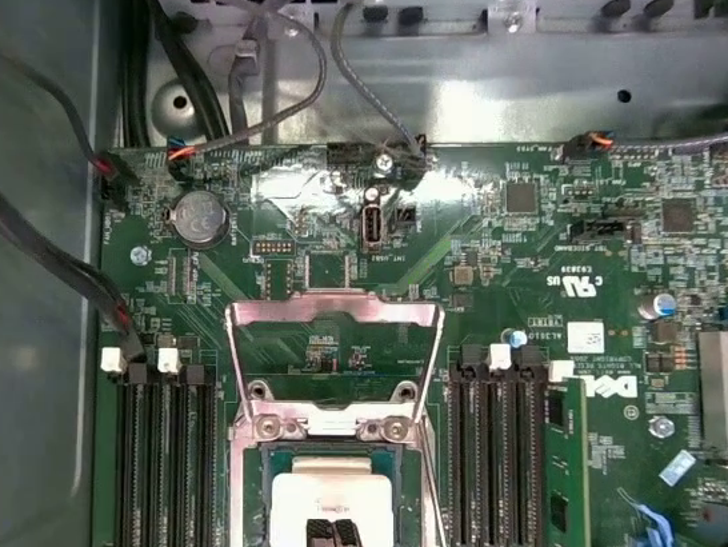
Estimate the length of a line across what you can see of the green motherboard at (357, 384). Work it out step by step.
Real size ≈ 22.4 cm
Edges: (99, 384), (699, 384)
Apparent size = 699 - 99 = 600 px
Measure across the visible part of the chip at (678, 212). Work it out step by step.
Real size ≈ 1.3 cm
Edges: (678, 199), (678, 232)
Apparent size = 232 - 199 = 33 px
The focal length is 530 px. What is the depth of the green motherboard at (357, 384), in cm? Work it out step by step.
Distance from the camera = focal length · real size / apparent size = 530 · 22.4 / 600 = 19.8 cm
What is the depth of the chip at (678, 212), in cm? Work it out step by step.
Distance from the camera = focal length · real size / apparent size = 530 · 1.3 / 33 = 20.9 cm
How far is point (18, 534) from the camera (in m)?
0.16
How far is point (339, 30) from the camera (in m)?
0.15
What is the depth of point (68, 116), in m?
0.17
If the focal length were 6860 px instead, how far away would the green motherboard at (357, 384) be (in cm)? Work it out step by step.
Distance from the camera = focal length · real size / apparent size = 6860 · 22.4 / 600 = 256.1 cm
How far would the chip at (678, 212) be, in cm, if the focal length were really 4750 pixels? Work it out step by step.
Distance from the camera = focal length · real size / apparent size = 4750 · 1.3 / 33 = 187.1 cm
